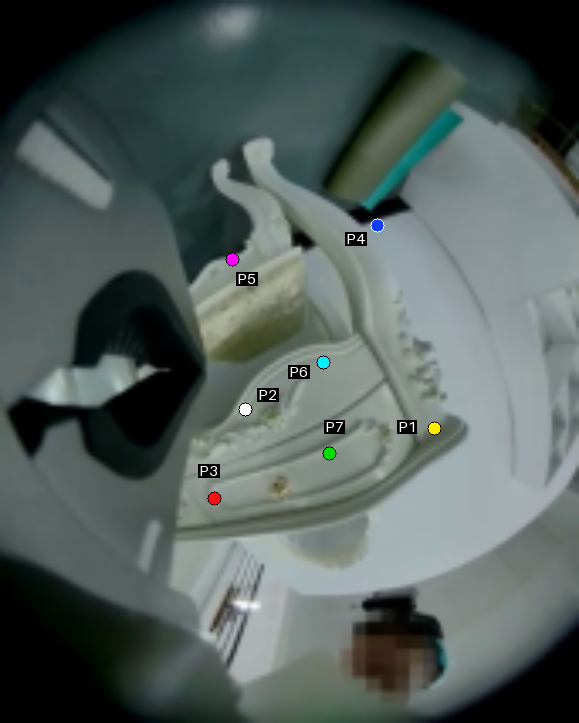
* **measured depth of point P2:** 213 millimeters
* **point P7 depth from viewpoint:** 191 millimeters
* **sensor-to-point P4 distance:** 579 millimeters
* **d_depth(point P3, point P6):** 41 millimeters
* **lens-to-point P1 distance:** 191 millimeters
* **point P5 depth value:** 217 millimeters
